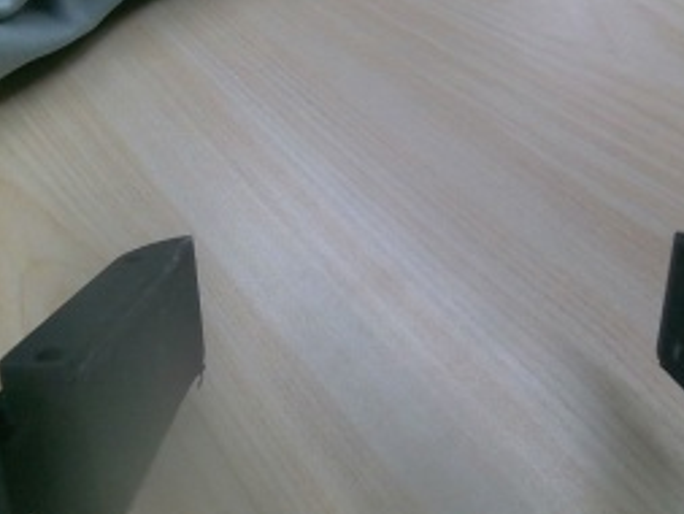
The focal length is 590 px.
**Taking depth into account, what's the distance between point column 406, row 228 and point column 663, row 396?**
6.5 cm.

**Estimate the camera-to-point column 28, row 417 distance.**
6.4 cm.

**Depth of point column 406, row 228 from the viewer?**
14.1 cm.

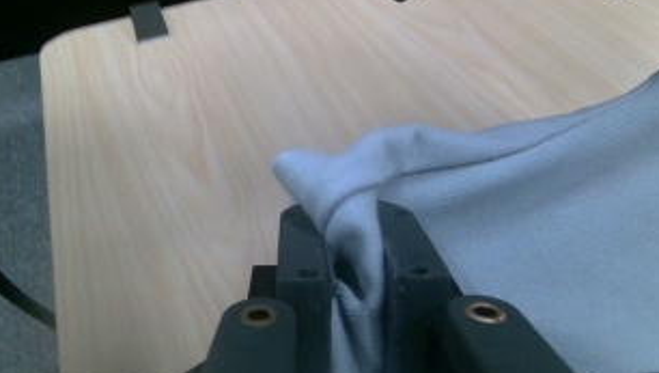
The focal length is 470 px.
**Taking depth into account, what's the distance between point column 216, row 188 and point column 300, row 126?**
5.7 cm.

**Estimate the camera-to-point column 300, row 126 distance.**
24.4 cm.

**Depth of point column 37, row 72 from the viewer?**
143.7 cm.

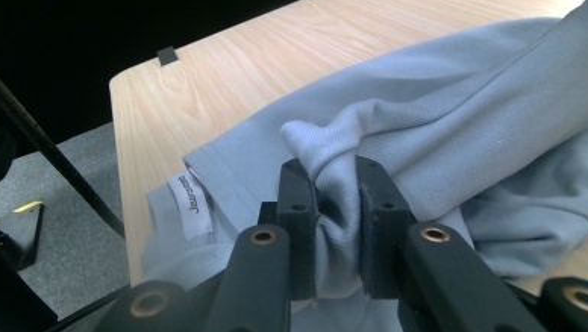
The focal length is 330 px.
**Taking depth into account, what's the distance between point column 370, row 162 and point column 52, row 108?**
152.6 cm.

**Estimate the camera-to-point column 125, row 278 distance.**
100.3 cm.

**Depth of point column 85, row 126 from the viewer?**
135.0 cm.

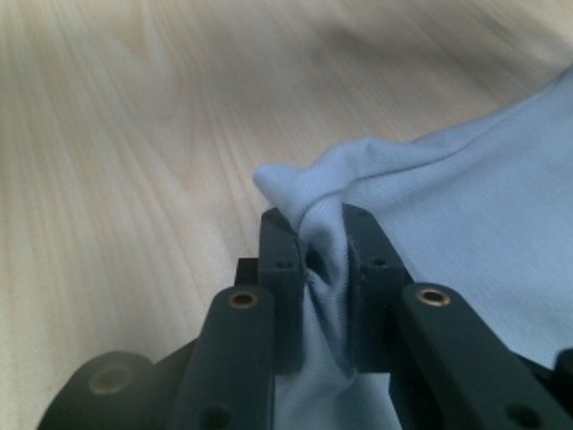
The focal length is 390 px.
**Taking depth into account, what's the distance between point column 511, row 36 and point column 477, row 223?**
11.8 cm.

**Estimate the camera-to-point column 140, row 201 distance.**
12.5 cm.

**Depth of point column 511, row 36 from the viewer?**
17.1 cm.

